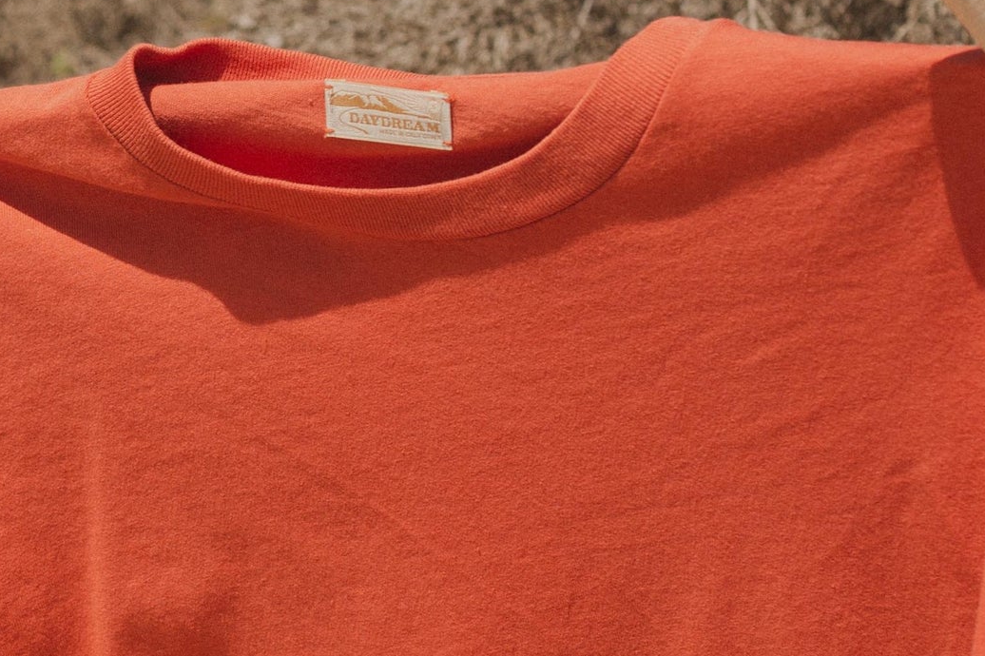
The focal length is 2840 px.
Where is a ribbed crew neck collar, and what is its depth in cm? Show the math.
Location: (410, 204)
Edges: (96, 113), (632, 142)
Apparent size = √((632 - 96)² + (142 - 113)²) = 537 px
True size ≈ 18.6 cm
Distance from the camera = focal length · true size / apparent size = 2840 · 18.6 / 537 = 98.4 cm
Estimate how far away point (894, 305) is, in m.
0.956
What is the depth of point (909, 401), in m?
0.960
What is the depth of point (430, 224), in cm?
98.8
